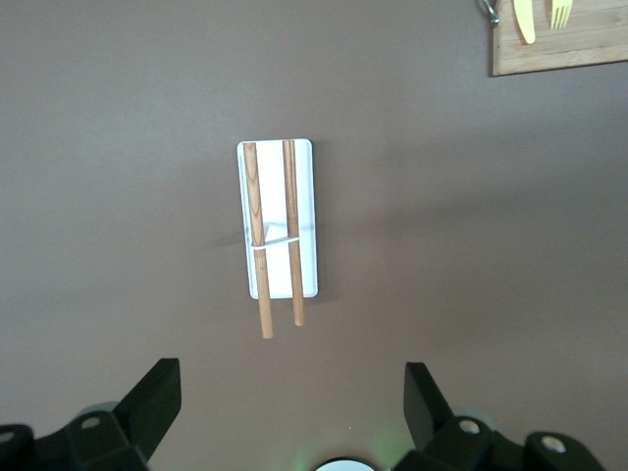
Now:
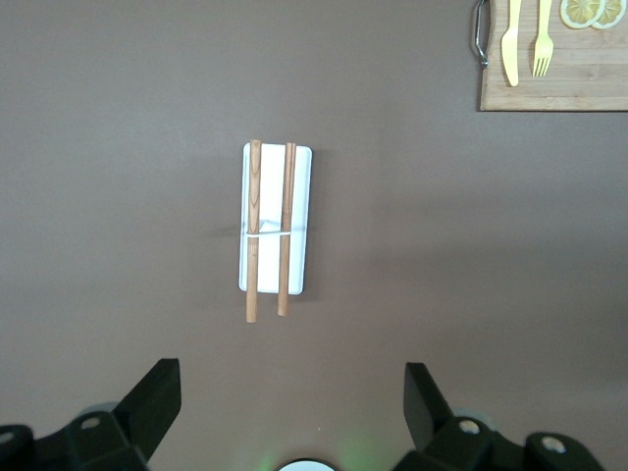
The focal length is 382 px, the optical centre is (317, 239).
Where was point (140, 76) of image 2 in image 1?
[114, 80]
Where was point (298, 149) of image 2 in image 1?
[297, 144]
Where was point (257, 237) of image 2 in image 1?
[263, 249]
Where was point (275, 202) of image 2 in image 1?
[278, 202]
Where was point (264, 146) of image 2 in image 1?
[259, 146]
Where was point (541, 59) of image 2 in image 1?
[560, 8]
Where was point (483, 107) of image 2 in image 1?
[496, 71]
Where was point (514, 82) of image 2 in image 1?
[530, 40]
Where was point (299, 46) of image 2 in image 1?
[285, 26]
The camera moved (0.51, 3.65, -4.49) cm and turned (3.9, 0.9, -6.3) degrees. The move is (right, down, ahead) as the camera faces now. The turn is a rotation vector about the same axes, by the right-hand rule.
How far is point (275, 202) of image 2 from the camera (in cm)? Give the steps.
Match in image 1: (278, 202)
Lens distortion: small
Without the rotation = (278, 202) rotated by (-3.9, -0.9, 6.3) degrees = (275, 224)
Disparity in y = 224 - 202 = 22 px
Pixels from centre = 224 - 239 = -15 px
Depth = (focal length × move down - pixels from centre × move ahead) / disparity = (382 × 3.65 - (-15) × (-4.49)) / 22 = (1394.3 - 67.35) / 22 = 1326.95 / 22 = 60.3 cm
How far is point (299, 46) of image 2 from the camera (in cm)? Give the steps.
Match in image 1: (285, 26)
Lens distortion: small
Without the rotation = (285, 26) rotated by (-3.9, -0.9, 6.3) degrees = (302, 56)
Disparity in y = 56 - 46 = 10 px
Pixels from centre = 56 - 239 = -183 px
Depth = (focal length × move down - pixels from centre × move ahead) / disparity = (382 × 3.65 - (-183) × (-4.49)) / 10 = (1394.3 - 821.67) / 10 = 572.63 / 10 = 57.3 cm
